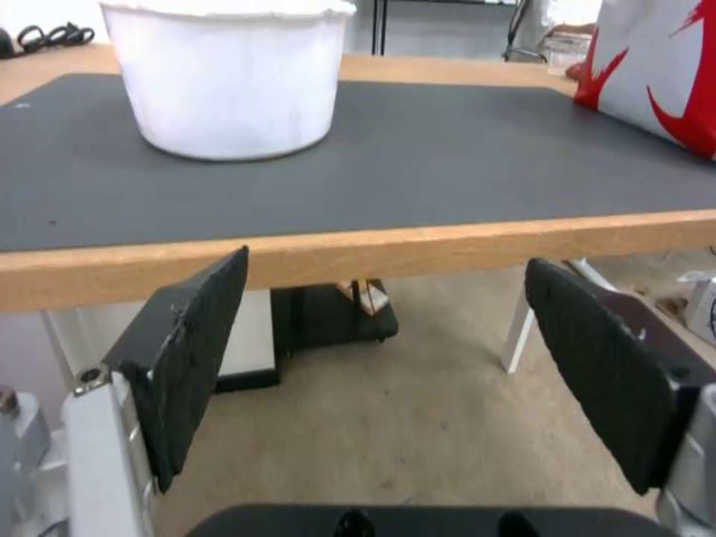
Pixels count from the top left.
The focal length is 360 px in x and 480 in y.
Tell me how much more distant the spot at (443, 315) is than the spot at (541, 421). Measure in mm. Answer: 347
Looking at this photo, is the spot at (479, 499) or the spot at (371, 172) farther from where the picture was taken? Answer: spot at (479, 499)
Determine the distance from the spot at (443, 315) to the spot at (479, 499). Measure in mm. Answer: 614
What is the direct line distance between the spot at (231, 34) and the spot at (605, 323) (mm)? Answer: 265
